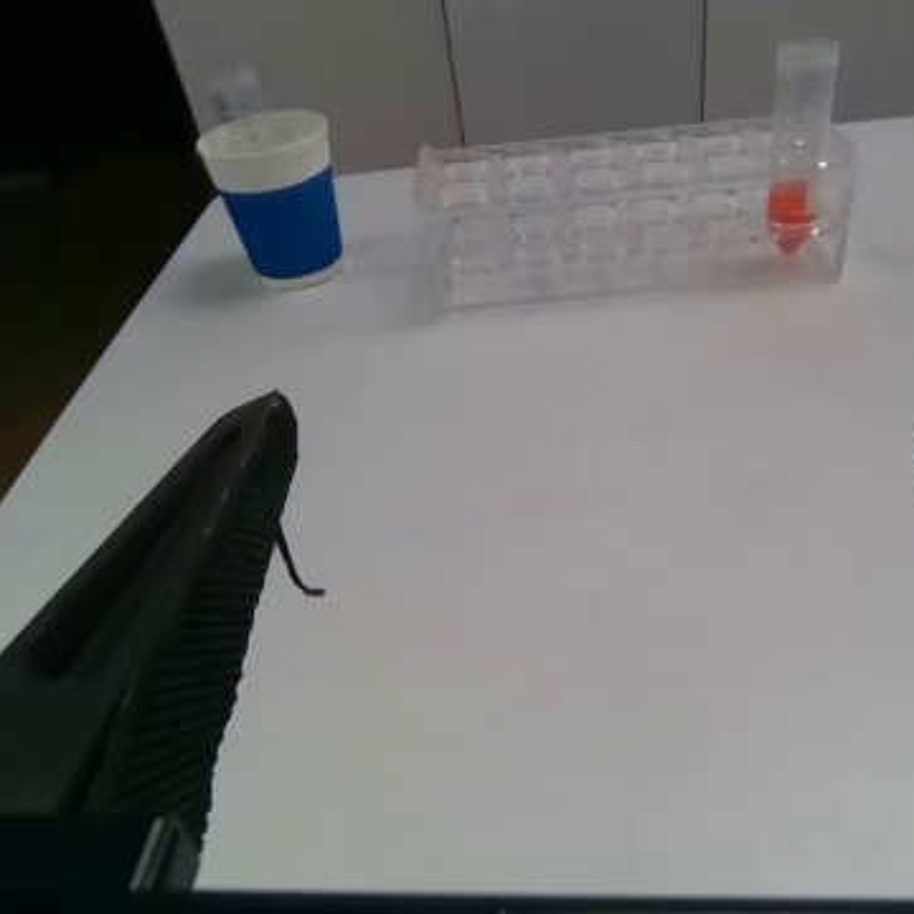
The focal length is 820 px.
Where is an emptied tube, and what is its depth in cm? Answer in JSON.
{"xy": [808, 59], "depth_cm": 41.4}
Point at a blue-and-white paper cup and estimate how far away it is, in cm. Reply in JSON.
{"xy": [300, 255], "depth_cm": 51.1}
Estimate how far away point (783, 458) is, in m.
0.361
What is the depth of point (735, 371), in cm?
41.2
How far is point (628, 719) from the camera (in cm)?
27.3
